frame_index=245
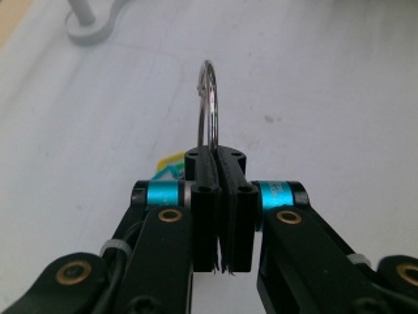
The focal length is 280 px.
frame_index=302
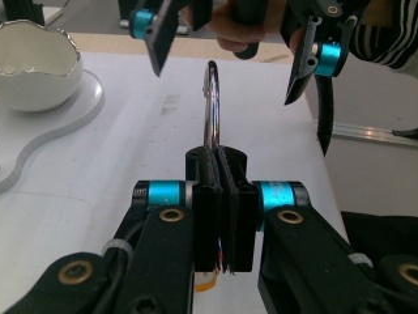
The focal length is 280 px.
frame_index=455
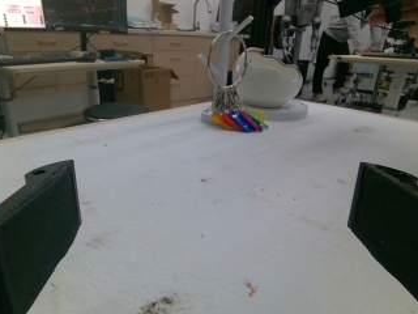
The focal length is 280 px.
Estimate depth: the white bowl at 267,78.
51.9 centimetres
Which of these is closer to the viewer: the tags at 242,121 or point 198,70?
The tags at 242,121
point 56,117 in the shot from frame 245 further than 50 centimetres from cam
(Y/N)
N
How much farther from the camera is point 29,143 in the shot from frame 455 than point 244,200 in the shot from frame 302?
28.5 centimetres
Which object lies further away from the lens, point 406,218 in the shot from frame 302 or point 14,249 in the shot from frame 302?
Point 406,218 in the shot from frame 302
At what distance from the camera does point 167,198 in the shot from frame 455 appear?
25.4 centimetres
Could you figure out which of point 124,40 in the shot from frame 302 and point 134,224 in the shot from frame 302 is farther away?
Point 124,40 in the shot from frame 302
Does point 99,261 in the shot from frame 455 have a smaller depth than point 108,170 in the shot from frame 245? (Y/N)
Y
